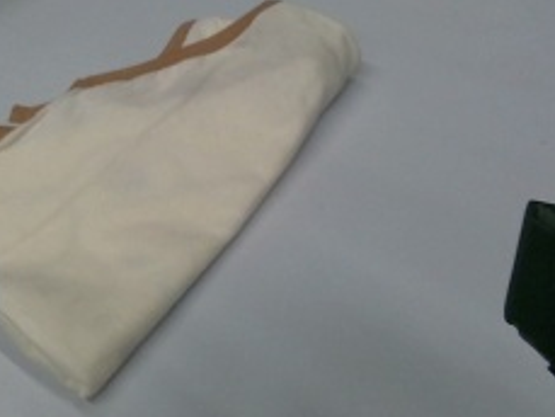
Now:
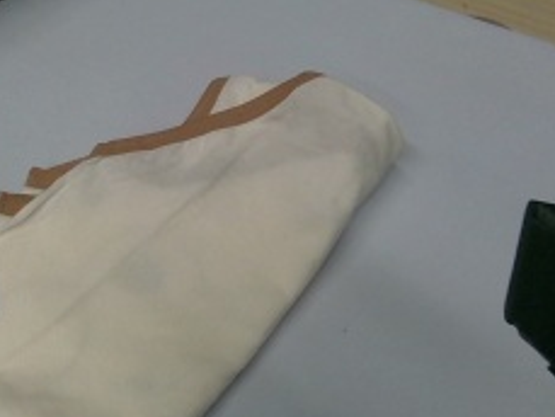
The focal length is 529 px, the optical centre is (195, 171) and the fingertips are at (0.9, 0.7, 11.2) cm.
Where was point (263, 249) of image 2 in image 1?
[239, 144]
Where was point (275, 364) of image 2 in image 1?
[259, 238]
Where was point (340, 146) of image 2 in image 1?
[302, 53]
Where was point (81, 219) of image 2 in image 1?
[64, 139]
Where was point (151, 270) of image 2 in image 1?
[134, 171]
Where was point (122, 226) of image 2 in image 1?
[104, 140]
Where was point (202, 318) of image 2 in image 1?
[186, 204]
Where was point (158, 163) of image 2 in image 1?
[135, 89]
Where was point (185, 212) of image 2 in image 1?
[163, 123]
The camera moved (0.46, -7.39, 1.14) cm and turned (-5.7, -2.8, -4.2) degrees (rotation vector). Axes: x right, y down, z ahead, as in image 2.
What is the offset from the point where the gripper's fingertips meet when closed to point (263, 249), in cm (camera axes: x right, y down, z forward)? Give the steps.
In image 1: (239, 144)
Lens distortion: small
With the camera's turn undone = (239, 144) rotated by (5.7, 2.8, 4.2) degrees = (270, 95)
Disparity in y = 95 - 249 = -154 px
Pixels from centre = 95 - 171 = -76 px
Depth = (focal length * move down - pixels from centre * move ahead) / disparity = (529 * (-7.39) - (-76) * 1.14) / (-154) = (-3909.31 - (-86.64)) / (-154) = -3822.67 / (-154) = 24.8 cm
Right of the camera = (x - centre x) * depth / focal length = (263 - 195) * 24.8 / 529 = 3.2 cm
Down from the camera = (y - centre y) * depth / focal length = (249 - 171) * 24.8 / 529 = 3.7 cm
Offset = (right, down, depth) - fingertips = (3.2, 3.7, 24.8) - (0.9, 0.7, 11.2) = (2.3, 3.0, 13.6) cm
Between the fingers? no
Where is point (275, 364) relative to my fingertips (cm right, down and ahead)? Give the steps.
In image 1: (259, 238)
Lens distortion: small
With the camera's turn undone = (259, 238) rotated by (5.7, 2.8, 4.2) degrees = (282, 191)
Disparity in y = 191 - 364 = -173 px
Pixels from centre = 191 - 171 = 20 px
Depth = (focal length * move down - pixels from centre * move ahead) / disparity = (529 * (-7.39) - 20 * 1.14) / (-173) = (-3909.31 - 22.8) / (-173) = -3932.11 / (-173) = 22.7 cm
Right of the camera = (x - centre x) * depth / focal length = (275 - 195) * 22.7 / 529 = 3.4 cm
Down from the camera = (y - centre y) * depth / focal length = (364 - 171) * 22.7 / 529 = 8.3 cm
Offset = (right, down, depth) - fingertips = (3.4, 8.3, 22.7) - (0.9, 0.7, 11.2) = (2.5, 7.6, 11.5) cm
Between the fingers? no
